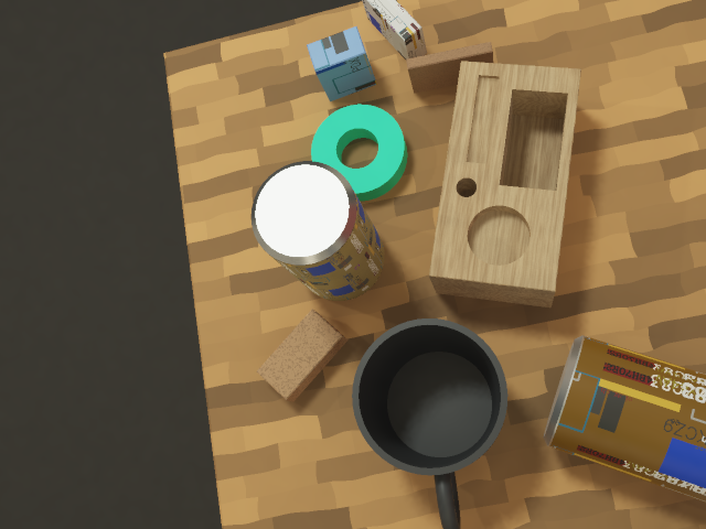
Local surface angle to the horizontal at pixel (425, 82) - 90 degrees
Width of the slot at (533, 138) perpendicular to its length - 0.037 metres
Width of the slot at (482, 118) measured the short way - 0.014 metres
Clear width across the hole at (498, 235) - 0.040 metres
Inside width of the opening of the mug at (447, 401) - 0.086 metres
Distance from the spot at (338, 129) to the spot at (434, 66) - 0.084 metres
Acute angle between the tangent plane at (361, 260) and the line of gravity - 0 degrees
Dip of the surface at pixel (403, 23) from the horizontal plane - 0 degrees
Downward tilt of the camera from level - 73 degrees
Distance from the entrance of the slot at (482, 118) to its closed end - 0.003 metres
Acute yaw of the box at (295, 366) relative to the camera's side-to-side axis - 48 degrees
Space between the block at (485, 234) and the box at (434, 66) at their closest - 0.010 metres
